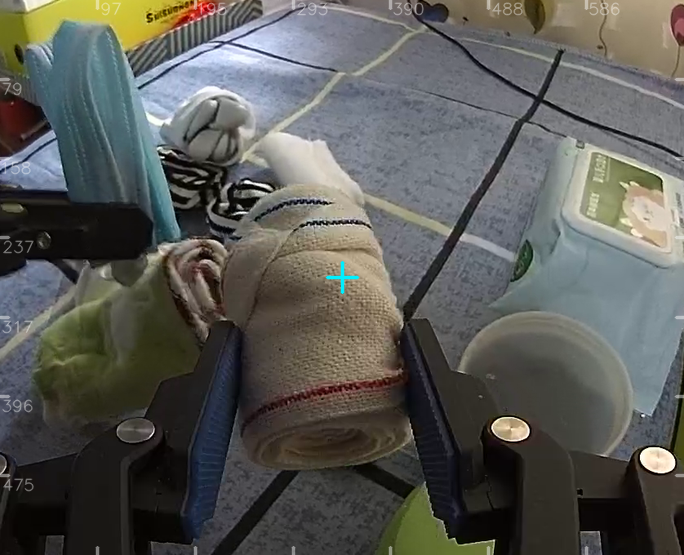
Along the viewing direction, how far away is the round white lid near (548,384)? 175 millimetres
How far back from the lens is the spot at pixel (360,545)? 186 millimetres
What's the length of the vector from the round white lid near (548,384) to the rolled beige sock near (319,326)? 107 millimetres
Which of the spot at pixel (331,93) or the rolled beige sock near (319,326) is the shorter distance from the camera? the rolled beige sock near (319,326)
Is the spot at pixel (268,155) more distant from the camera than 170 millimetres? yes
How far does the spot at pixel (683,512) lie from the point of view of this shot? 59 millimetres
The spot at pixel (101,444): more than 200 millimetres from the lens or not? no
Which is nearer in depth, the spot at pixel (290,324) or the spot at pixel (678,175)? the spot at pixel (290,324)
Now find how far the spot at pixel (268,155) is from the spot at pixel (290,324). 240 millimetres
